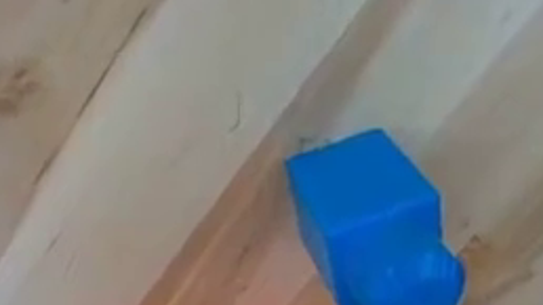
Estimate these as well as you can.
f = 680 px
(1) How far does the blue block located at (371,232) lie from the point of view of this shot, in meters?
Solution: roughly 0.169 m
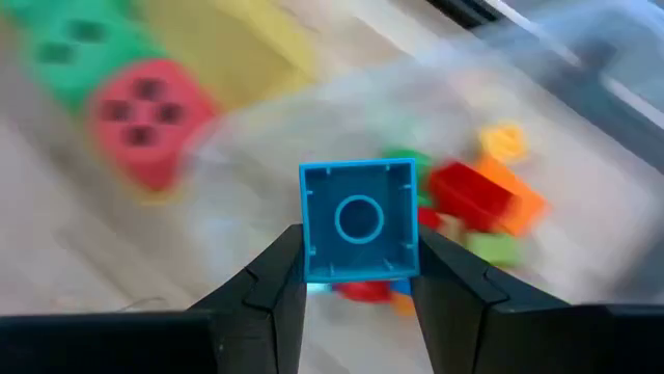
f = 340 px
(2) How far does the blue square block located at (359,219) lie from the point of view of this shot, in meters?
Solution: roughly 0.097 m
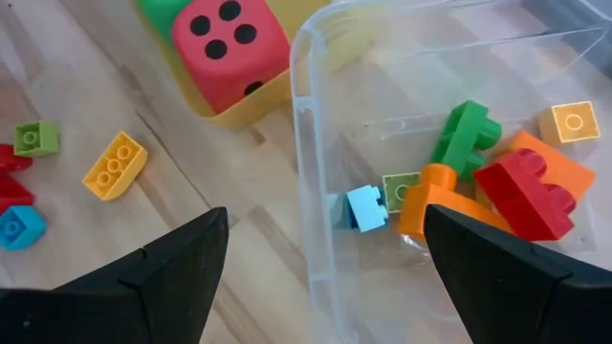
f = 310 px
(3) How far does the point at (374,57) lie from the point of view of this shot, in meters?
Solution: roughly 0.308 m
